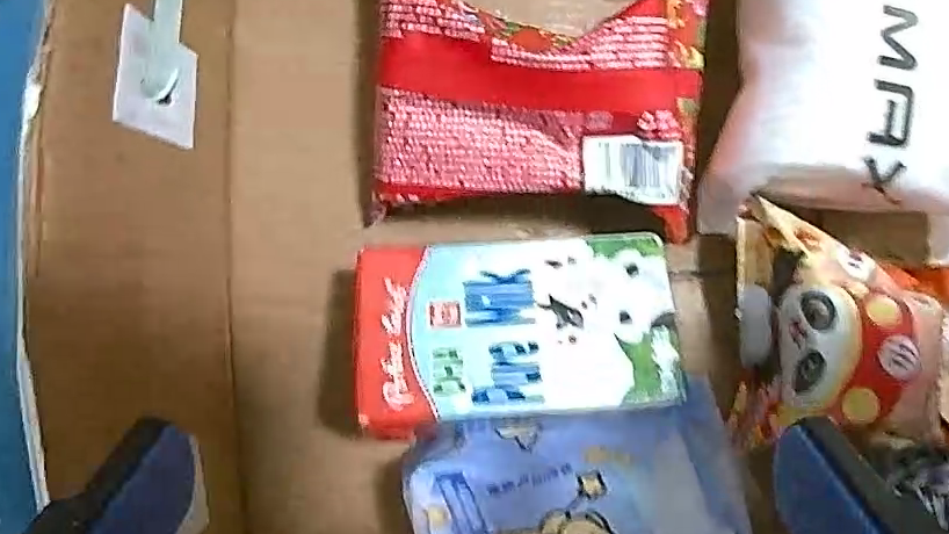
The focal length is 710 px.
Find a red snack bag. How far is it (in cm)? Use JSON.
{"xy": [534, 109], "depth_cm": 19.4}
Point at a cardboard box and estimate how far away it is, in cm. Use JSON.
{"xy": [151, 307], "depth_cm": 17.3}
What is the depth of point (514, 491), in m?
0.186
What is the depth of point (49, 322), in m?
0.128
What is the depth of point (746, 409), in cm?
20.7
